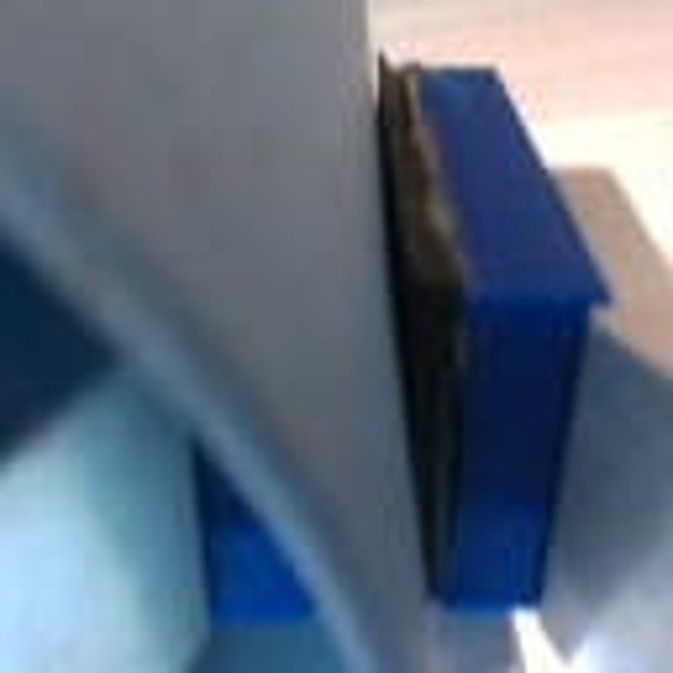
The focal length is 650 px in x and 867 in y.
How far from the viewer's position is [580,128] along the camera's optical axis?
0.173 metres

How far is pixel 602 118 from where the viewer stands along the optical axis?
0.172 m

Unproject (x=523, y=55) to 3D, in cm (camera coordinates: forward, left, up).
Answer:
(16.0, -4.5, 5.1)

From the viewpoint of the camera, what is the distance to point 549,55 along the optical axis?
0.162m

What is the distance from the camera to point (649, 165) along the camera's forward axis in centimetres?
18.2

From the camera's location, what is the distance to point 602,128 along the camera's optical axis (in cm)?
17.4

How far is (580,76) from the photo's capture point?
166 millimetres

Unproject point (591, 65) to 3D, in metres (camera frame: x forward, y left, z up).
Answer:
(0.165, -0.064, 0.051)

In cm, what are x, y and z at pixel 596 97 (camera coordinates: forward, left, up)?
(16.9, -6.7, 4.6)

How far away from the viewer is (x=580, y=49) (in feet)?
0.533

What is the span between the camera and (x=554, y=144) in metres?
0.173

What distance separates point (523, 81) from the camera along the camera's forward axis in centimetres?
16.3
